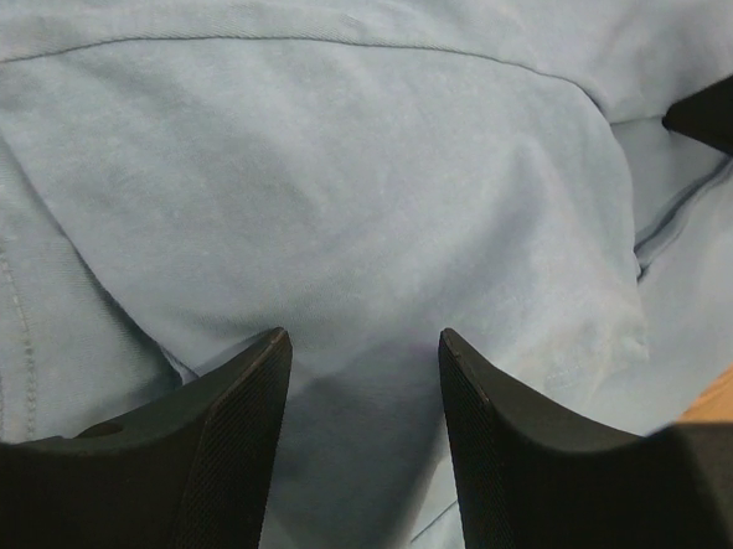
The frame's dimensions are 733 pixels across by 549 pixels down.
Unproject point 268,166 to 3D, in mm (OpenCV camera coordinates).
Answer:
(-30, -33, 148)

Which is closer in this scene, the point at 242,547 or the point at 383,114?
the point at 242,547

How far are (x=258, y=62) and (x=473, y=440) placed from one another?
4.79 inches

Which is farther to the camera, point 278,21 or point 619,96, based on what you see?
point 619,96

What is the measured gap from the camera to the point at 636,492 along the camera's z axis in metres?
0.04

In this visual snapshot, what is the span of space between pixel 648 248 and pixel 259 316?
0.713ft

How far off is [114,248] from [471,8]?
0.15 m

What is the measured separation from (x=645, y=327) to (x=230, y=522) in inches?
9.41

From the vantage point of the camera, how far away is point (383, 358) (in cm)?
16.2

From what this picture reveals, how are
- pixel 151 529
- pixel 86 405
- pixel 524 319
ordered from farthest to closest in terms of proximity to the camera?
pixel 524 319 → pixel 86 405 → pixel 151 529

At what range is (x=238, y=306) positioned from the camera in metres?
0.14

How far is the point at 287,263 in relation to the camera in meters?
0.15

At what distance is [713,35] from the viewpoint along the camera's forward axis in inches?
11.82

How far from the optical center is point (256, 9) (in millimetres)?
145

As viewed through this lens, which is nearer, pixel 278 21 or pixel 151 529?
pixel 151 529

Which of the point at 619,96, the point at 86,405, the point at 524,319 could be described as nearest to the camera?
the point at 86,405

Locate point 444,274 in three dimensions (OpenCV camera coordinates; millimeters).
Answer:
(28, 0, 173)

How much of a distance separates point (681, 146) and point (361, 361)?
0.24 meters

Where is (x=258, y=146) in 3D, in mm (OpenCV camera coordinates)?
(-32, -38, 146)

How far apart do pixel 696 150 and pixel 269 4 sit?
267 mm

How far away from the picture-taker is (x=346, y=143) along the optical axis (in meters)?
0.16

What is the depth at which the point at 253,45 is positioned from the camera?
0.476ft

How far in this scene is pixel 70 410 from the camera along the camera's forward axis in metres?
0.13
